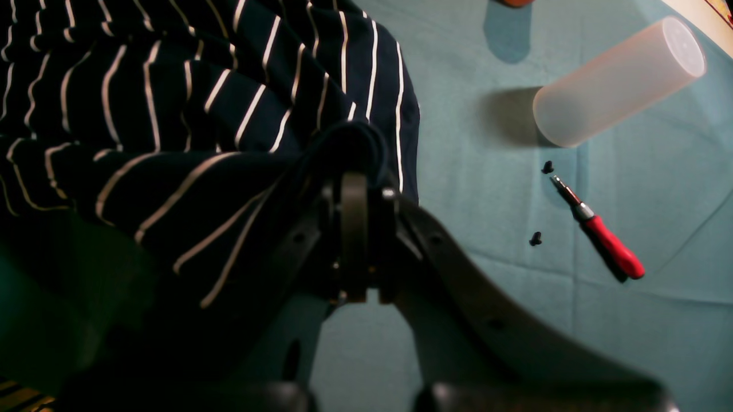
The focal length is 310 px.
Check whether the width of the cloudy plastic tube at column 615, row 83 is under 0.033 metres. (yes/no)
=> no
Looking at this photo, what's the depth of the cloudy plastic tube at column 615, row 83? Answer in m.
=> 0.298 metres
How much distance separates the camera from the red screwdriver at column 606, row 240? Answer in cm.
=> 35.8 centimetres
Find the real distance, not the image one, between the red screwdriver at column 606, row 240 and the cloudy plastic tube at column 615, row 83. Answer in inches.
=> 6.8 inches
